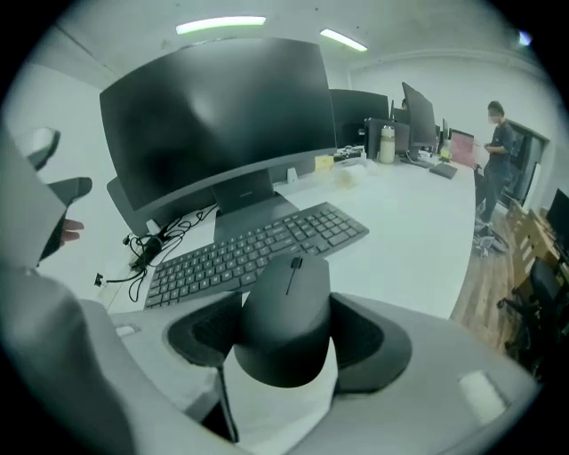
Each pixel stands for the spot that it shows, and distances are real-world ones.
From the spot at (385,233) to the spot at (296,106) it is 33.2 cm.
From the look of it, the keyboard located at (259,244) is 23.0 cm from the camera.
Seen from the camera, the mouse located at (284,312) lies at a depth of 6.9 cm.
